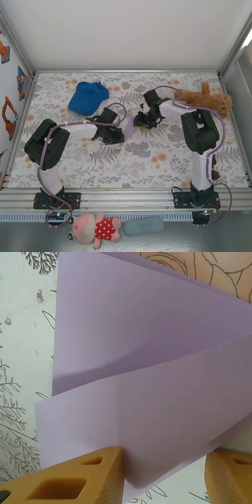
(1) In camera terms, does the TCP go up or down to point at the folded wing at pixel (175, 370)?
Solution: Up
